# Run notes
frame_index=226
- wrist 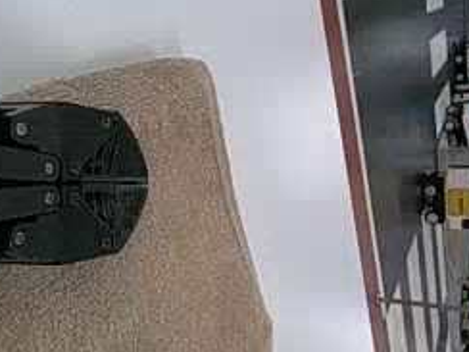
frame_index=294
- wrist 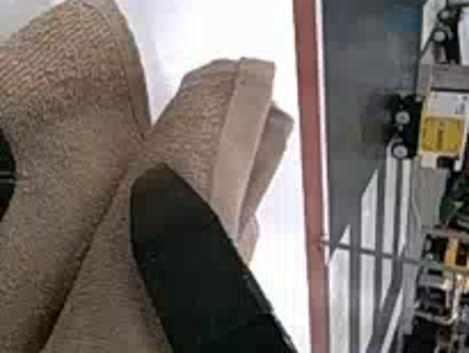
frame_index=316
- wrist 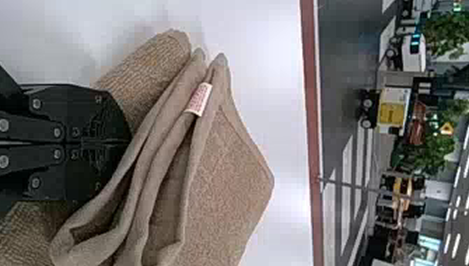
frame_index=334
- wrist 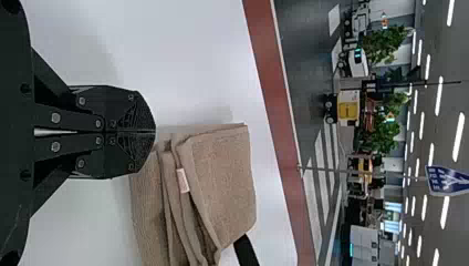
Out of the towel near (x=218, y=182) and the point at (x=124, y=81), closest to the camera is the point at (x=124, y=81).
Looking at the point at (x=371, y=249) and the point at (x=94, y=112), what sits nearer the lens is the point at (x=94, y=112).
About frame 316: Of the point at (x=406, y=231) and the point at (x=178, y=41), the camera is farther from the point at (x=406, y=231).
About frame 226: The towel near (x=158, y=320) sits 9in from the camera.
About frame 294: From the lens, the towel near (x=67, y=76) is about 8in away.
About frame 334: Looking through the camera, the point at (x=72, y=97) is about 6in away.
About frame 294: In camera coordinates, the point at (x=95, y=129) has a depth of 8in.
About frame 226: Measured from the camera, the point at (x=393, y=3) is 154in away.
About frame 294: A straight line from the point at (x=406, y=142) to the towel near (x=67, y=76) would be 215in long.
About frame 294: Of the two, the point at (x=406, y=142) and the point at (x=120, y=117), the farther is the point at (x=406, y=142).
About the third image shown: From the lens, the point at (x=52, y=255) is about 7in away.
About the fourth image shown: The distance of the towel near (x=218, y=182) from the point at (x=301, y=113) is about 145in.
